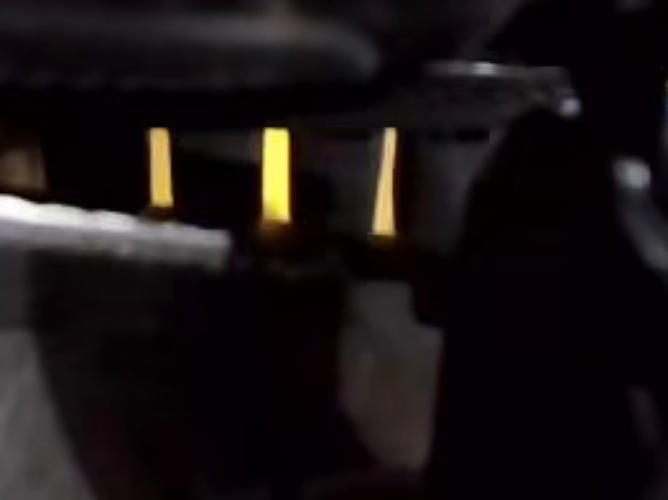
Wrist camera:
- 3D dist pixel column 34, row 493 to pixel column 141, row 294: 0.019 m
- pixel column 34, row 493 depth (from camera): 0.062 m
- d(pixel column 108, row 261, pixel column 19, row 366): 0.012 m
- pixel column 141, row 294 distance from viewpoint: 0.061 m
